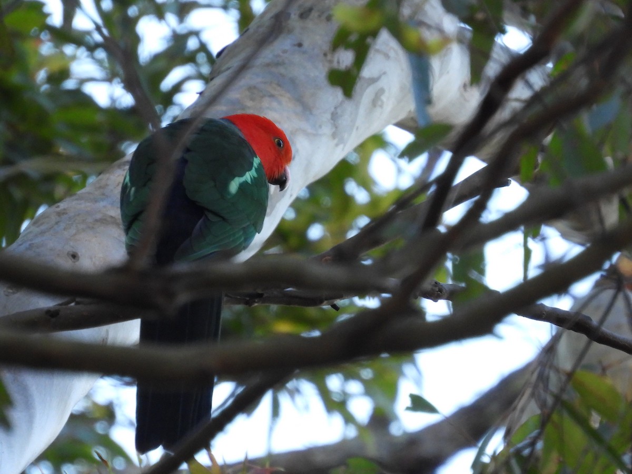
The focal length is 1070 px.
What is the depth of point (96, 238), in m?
1.113
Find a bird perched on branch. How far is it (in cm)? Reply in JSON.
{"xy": [199, 233], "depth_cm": 108.6}
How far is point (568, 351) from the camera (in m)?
1.583
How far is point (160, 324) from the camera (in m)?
1.055
